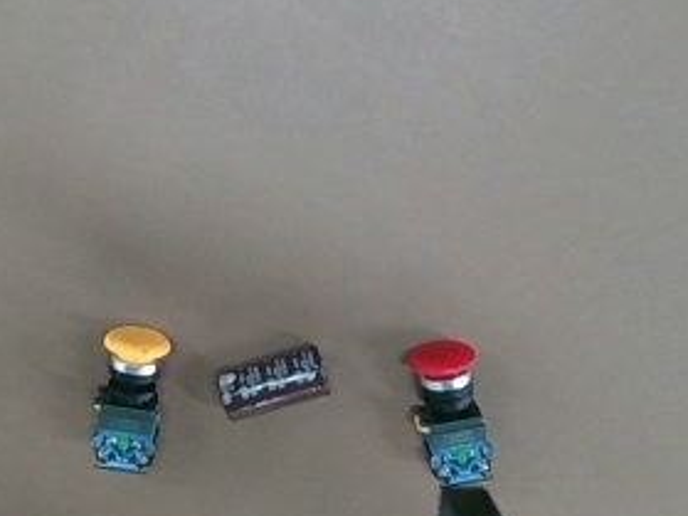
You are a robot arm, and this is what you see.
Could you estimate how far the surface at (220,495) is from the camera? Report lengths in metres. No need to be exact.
0.60 metres from the camera.
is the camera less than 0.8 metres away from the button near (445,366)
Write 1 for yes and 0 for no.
1
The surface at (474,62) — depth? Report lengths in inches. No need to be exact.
The depth is 22 inches.
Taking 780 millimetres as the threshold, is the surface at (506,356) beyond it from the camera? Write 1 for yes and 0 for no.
0
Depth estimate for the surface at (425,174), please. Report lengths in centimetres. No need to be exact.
Around 57 centimetres.
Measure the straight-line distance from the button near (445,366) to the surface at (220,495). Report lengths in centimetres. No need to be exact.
16 centimetres or so.
